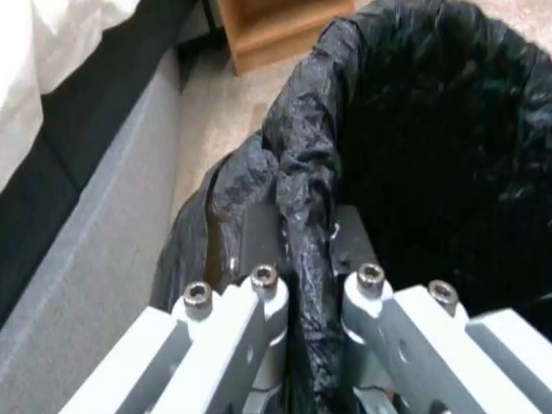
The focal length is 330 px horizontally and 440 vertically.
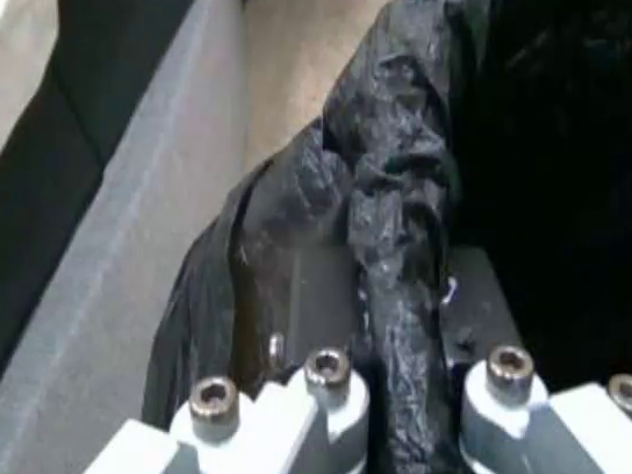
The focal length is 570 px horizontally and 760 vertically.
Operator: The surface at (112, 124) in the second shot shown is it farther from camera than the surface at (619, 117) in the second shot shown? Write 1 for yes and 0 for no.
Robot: 1
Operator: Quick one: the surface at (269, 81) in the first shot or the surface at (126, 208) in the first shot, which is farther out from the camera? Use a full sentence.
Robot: The surface at (269, 81) in the first shot is the more distant one.
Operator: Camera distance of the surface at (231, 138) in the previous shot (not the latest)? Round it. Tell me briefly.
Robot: Roughly 34 inches from the viewpoint.
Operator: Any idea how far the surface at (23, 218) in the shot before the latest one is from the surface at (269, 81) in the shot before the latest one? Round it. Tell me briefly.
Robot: ~29 inches
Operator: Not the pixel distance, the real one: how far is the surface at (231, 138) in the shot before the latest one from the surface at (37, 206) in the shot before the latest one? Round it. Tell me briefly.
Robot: 20 inches
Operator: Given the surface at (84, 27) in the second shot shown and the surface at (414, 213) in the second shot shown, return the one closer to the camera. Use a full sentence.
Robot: The surface at (414, 213) in the second shot shown is the nearer one.
